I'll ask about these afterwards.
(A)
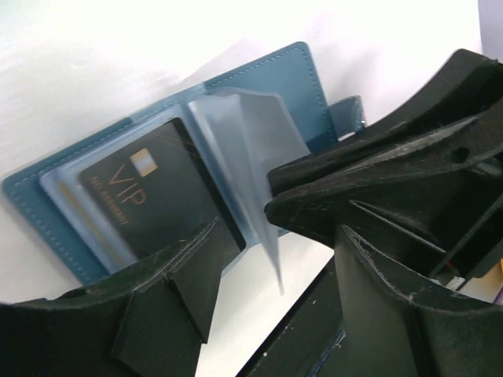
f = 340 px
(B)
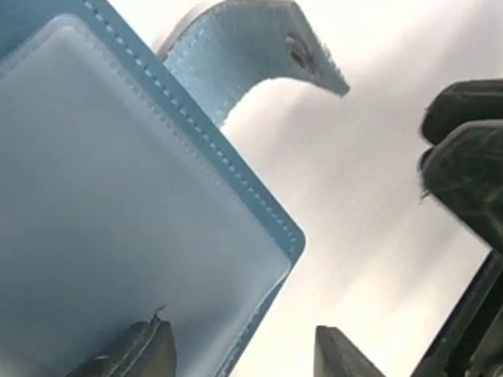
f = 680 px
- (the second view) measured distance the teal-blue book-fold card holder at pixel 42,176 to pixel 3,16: 2.8 cm
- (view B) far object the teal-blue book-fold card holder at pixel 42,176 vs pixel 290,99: pixel 290,99
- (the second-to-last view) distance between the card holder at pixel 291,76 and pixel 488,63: 10.2 cm
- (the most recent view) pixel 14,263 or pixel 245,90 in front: pixel 14,263
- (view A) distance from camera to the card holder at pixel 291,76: 20.1 cm
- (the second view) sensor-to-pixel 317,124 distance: 19.7 cm
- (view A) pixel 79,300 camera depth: 6.8 cm
